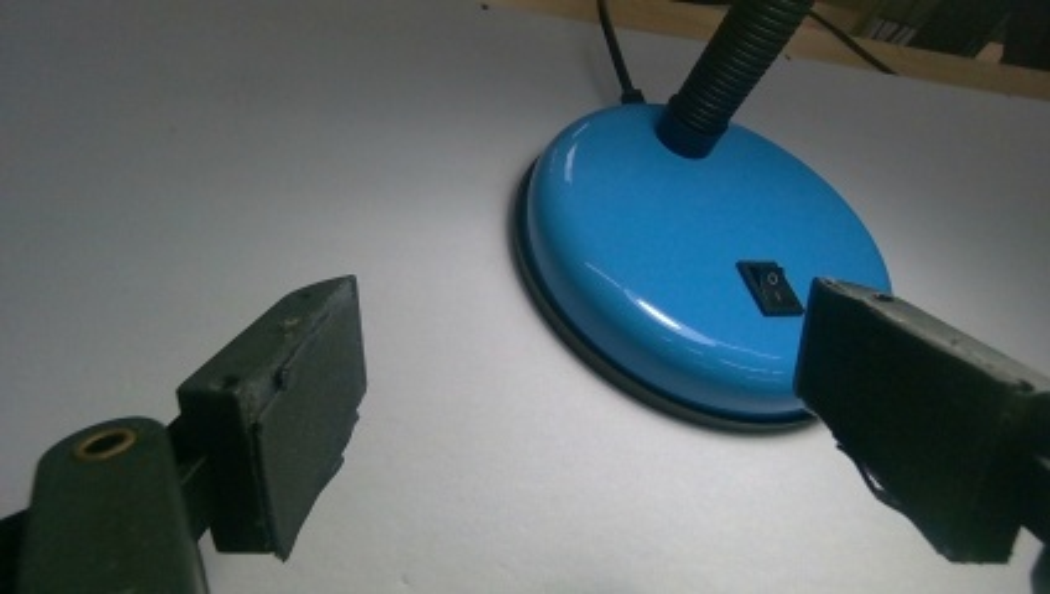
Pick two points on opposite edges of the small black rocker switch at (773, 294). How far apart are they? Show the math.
Physical size ≈ 2.0 cm
Endpoints: (756, 261), (783, 314)
Size in the image = sqrt((783 - 756)^2 + (314 - 261)^2) = 59 px
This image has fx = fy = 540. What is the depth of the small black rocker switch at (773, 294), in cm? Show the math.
Depth = focal length * physical size / size in the image = 540 * 2.0 / 59 = 18.3 cm
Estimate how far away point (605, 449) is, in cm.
15.2
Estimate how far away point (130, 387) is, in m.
0.131
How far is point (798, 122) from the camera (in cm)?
29.9
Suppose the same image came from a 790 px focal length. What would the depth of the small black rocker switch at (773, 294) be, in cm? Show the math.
Depth = focal length * physical size / size in the image = 790 * 2.0 / 59 = 26.8 cm
